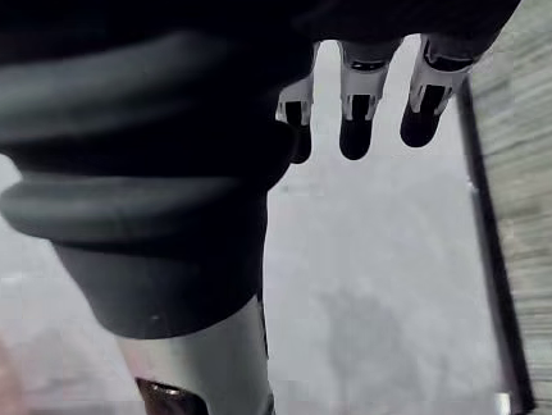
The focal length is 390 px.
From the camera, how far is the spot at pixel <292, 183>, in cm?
43.3
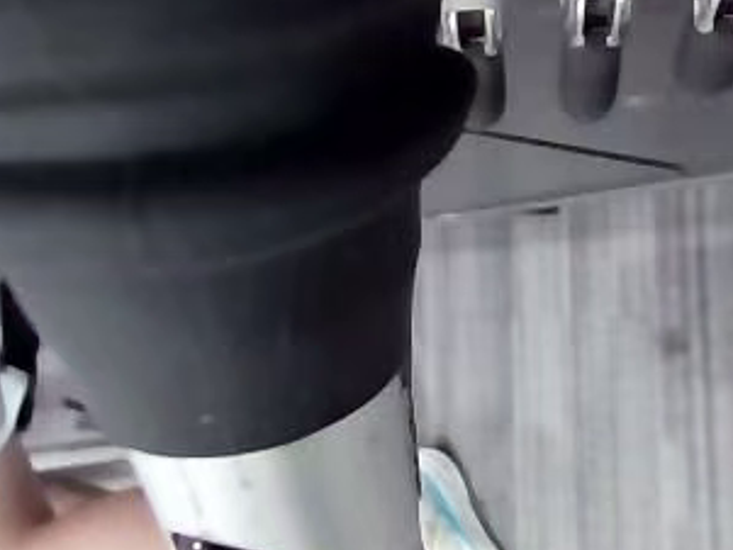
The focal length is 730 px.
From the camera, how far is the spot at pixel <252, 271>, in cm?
10.9
